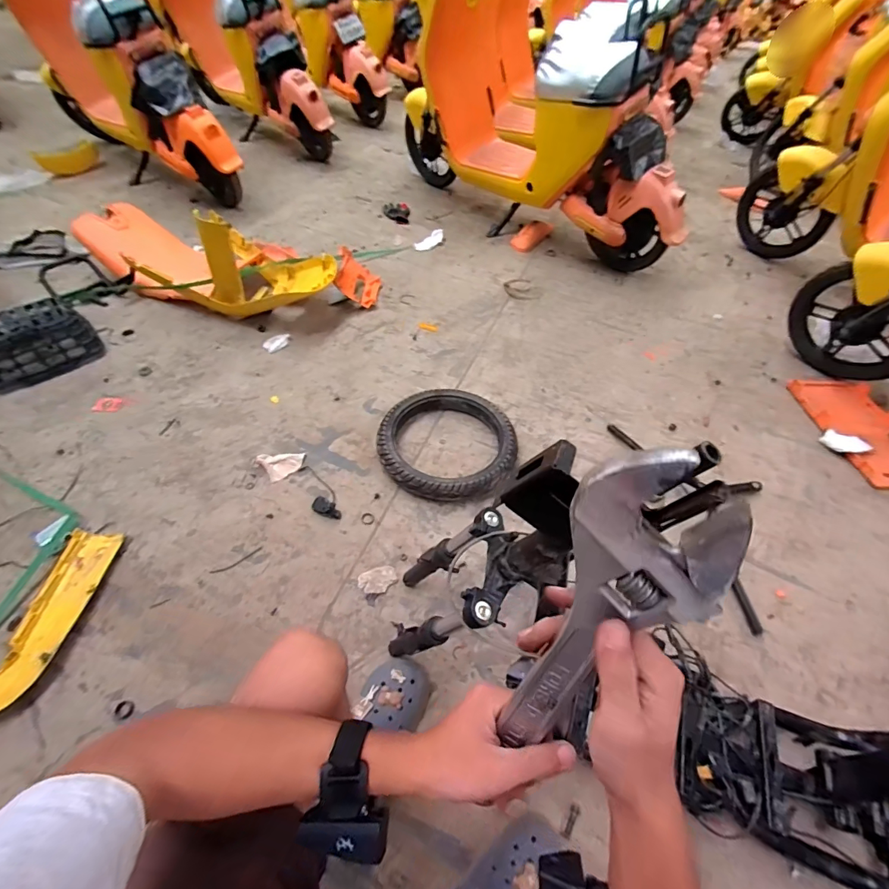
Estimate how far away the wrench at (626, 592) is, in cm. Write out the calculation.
Edges: (639, 452), (541, 743)
Physical size across the line of sight ≈ 19.2 cm
Size in the image = √((639 − 541)² + (743 − 452)²) = 307 px
Focal length ≈ 430 px
Distance from the camera = focal length × physical size / size in the image = 430 × 19.2 / 307 = 26.9 cm
